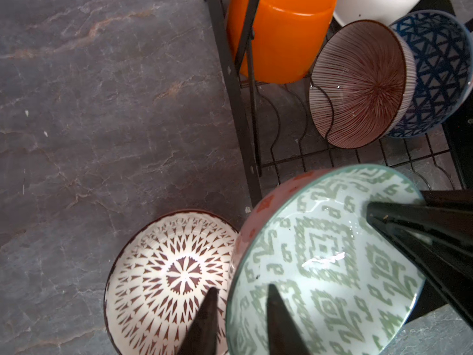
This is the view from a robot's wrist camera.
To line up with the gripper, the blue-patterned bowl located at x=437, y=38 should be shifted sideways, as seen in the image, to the left.
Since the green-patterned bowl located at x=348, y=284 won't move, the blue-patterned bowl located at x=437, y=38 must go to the left in the image to meet it.
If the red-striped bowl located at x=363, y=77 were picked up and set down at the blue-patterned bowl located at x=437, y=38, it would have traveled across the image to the right.
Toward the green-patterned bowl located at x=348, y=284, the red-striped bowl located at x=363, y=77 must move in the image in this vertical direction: down.
